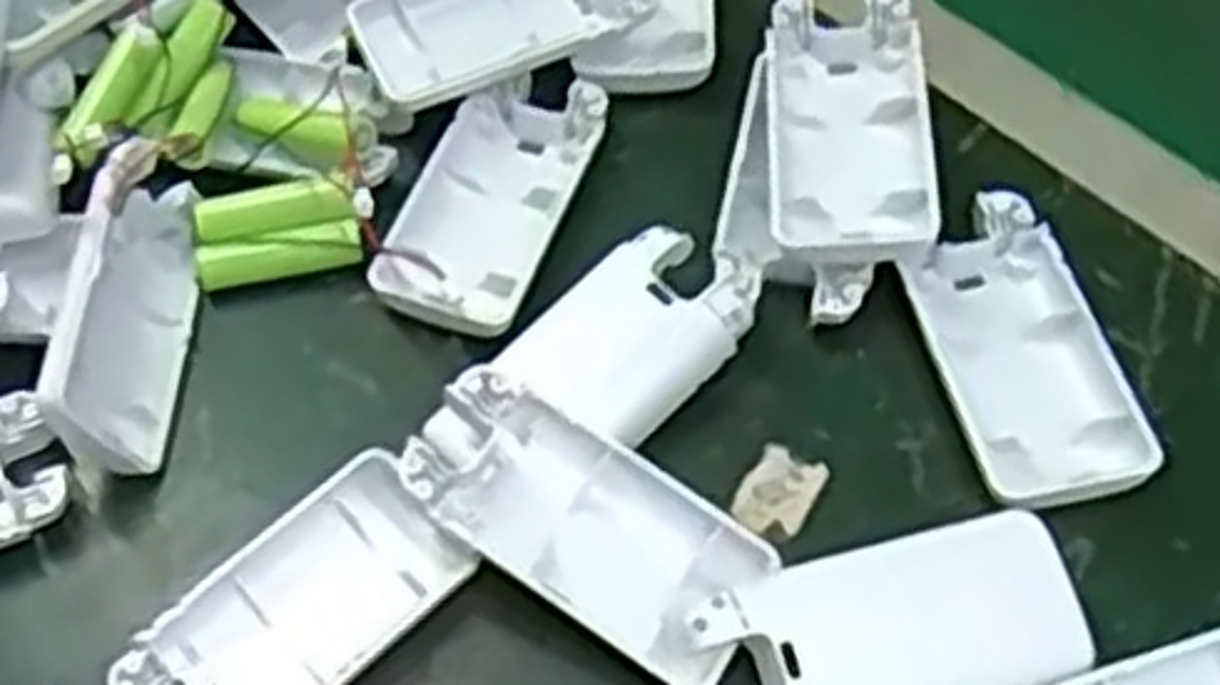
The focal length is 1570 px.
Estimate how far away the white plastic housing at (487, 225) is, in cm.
47.4
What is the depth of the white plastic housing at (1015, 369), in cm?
43.3
